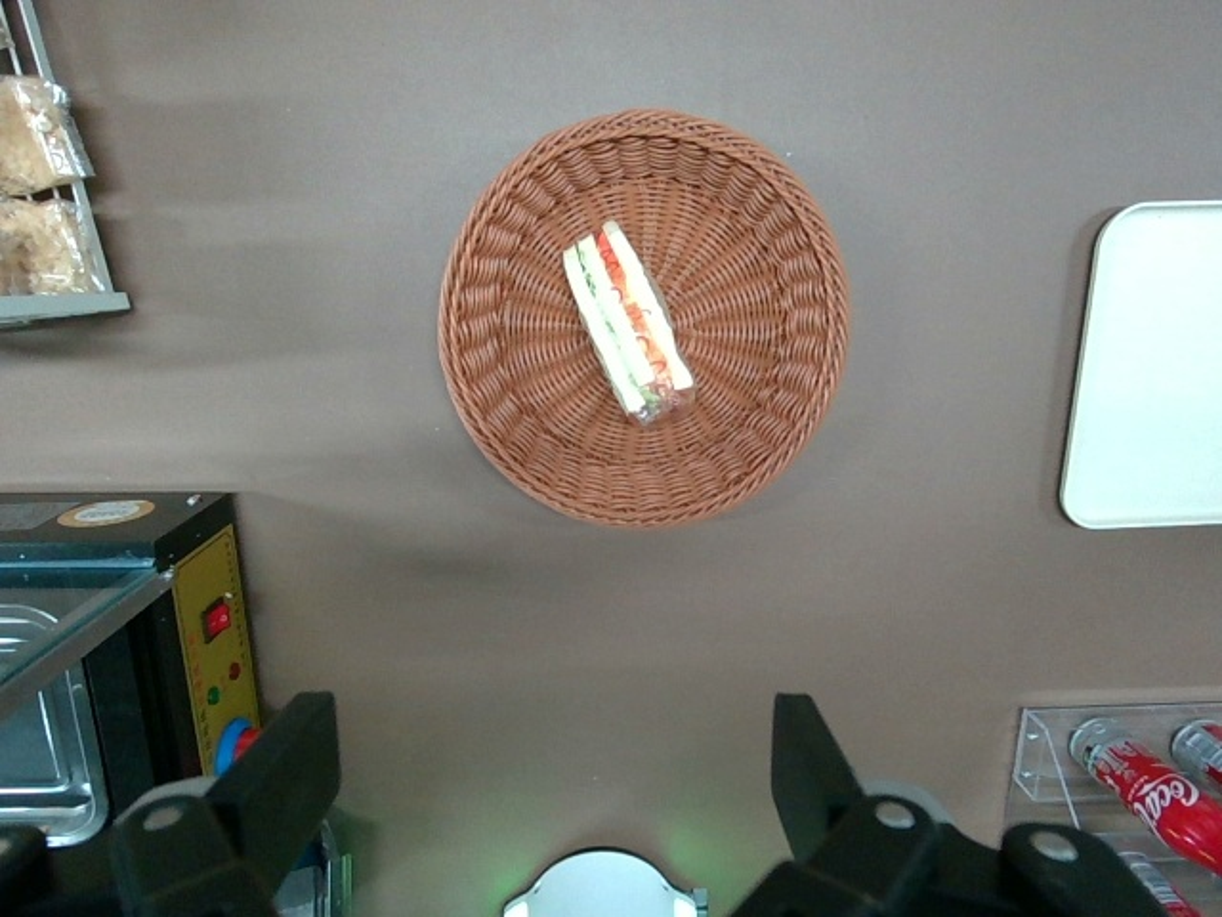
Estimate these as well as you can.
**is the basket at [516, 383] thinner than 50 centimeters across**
Yes

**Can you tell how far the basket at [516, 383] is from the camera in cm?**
~57.5 centimeters

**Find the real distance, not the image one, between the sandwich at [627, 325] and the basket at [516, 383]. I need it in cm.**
~12.7 centimeters

